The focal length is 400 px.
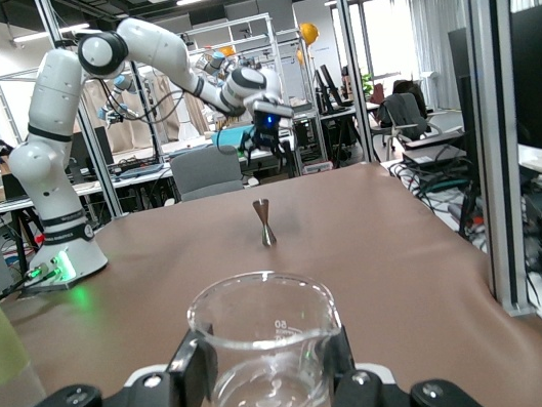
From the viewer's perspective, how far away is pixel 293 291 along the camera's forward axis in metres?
0.164

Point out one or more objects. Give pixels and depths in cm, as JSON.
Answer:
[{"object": "cup", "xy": [263, 352], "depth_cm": 13.0}]

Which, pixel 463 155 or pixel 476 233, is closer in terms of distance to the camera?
pixel 476 233

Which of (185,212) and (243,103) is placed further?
(185,212)

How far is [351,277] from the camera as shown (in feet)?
2.598

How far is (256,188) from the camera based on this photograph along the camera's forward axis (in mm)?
1730

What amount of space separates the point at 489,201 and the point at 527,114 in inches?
20.06

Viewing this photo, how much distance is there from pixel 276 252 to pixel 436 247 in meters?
0.385

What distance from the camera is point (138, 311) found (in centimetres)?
87.8

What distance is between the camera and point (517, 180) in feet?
1.725

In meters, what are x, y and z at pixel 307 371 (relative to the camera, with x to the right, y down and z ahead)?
(0.013, 0.057, 0.135)

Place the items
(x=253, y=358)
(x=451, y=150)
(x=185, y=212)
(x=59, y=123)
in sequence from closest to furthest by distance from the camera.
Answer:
(x=253, y=358) < (x=59, y=123) < (x=451, y=150) < (x=185, y=212)

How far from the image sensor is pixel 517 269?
562mm

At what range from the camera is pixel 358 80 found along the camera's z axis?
160.7 centimetres

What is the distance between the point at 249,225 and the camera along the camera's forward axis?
49.78 inches

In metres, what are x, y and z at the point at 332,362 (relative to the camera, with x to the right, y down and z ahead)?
(0.020, 0.052, 0.129)

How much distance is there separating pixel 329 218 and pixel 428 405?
1061 mm

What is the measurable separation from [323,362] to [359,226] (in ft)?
3.045
